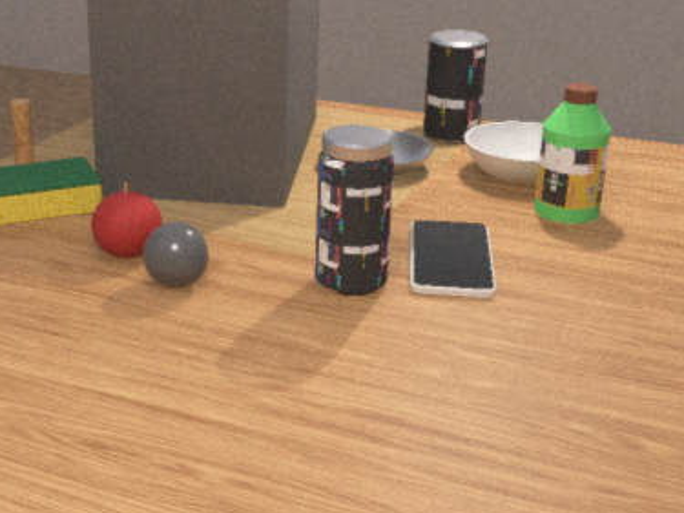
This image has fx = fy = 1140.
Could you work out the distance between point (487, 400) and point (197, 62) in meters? about 0.464 m
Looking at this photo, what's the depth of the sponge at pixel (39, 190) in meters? about 1.097 m
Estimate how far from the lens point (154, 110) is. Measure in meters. about 1.132 m
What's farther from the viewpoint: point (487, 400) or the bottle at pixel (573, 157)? the bottle at pixel (573, 157)
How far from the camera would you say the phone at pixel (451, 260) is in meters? about 1.044 m
